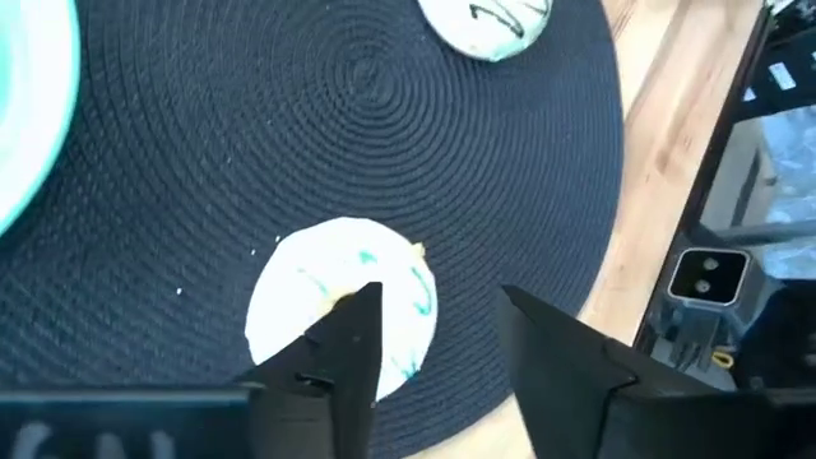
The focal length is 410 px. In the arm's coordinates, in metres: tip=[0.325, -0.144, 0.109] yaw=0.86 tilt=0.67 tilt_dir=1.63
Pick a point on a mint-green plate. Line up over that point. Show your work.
Mint-green plate: at (38, 21)
Going straight down, the gripper lands at: (323, 291)
Offset right in the image ≈ -0.114 m
Offset up in the image ≈ 0.102 m
Image right, in the arm's axes = (cos(yaw), sin(yaw)) = (cos(0.86), sin(0.86)) = (0.652, 0.758)
Image up, in the arm's axes = (-sin(yaw), cos(yaw)) = (-0.758, 0.652)
Move = offset right × image right + offset up × image up = -0.114 × (0.652, 0.758) + 0.102 × (-0.758, 0.652) = (-0.152, -0.020) m
New position = tip + move = (0.325, -0.144) + (-0.152, -0.020) = (0.173, -0.164) m
Length of the move = √((-0.152)² + (-0.020)²) = 0.153 m
Lined up already (within 0.02 m)? 0.153 ≥ 0.02, so no
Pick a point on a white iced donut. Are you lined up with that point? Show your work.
White iced donut: at (347, 253)
Going straight down, the gripper lands at: (323, 291)
Offset right in the image ≈ -0.002 m
Offset up in the image ≈ 0.017 m
Image right, in the arm's axes = (cos(yaw), sin(yaw)) = (cos(0.86), sin(0.86)) = (0.652, 0.758)
Image up, in the arm's axes = (-sin(yaw), cos(yaw)) = (-0.758, 0.652)
Move = offset right × image right + offset up × image up = -0.002 × (0.652, 0.758) + 0.017 × (-0.758, 0.652) = (-0.014, 0.010) m
New position = tip + move = (0.325, -0.144) + (-0.014, 0.010) = (0.311, -0.134) m
Length of the move = √((-0.014)² + 0.010²) = 0.017 m
Lined up (within 0.02 m)? 0.017 < 0.02, so yes
